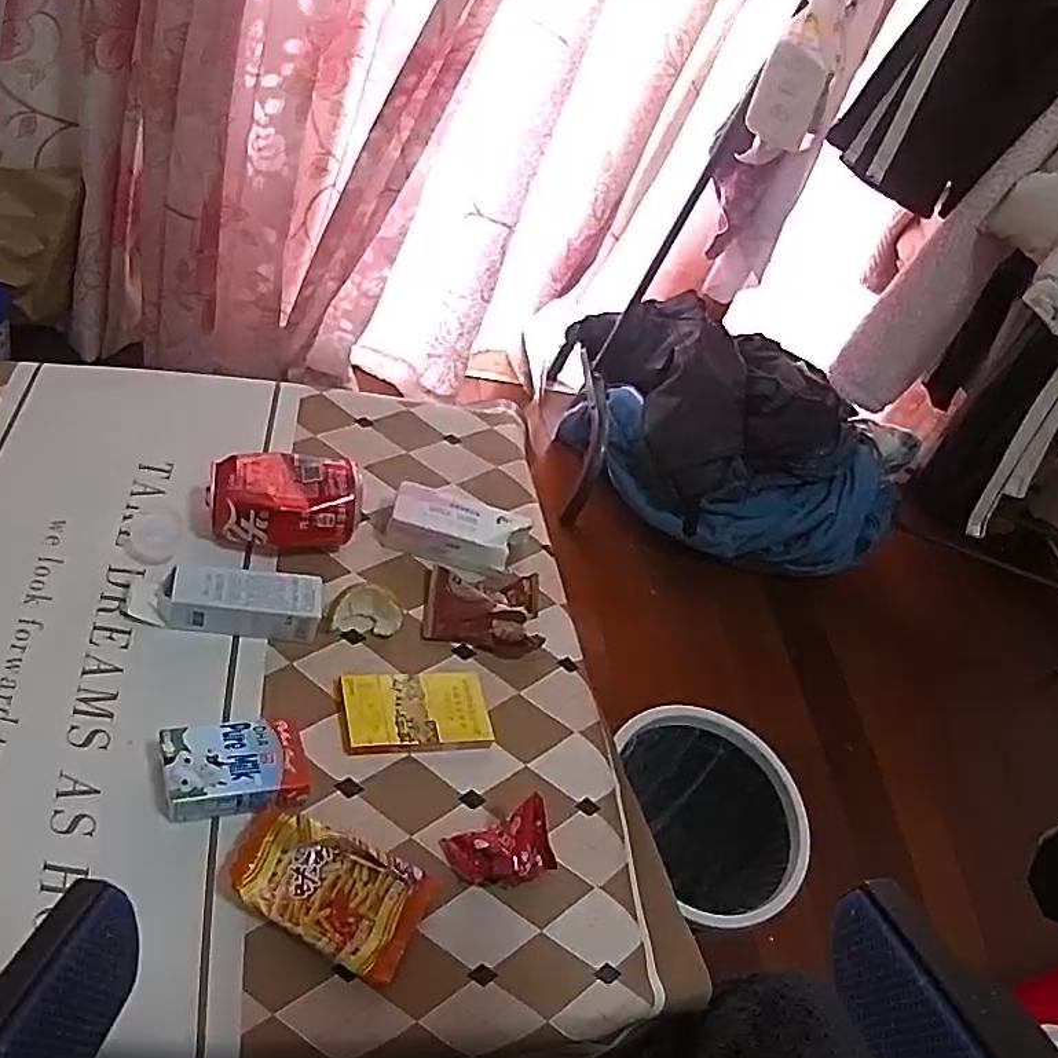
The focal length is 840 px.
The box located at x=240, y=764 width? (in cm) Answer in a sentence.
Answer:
I'd put it at 5.5cm.
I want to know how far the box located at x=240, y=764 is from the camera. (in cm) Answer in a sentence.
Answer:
It's roughly 48.0cm from the lens.
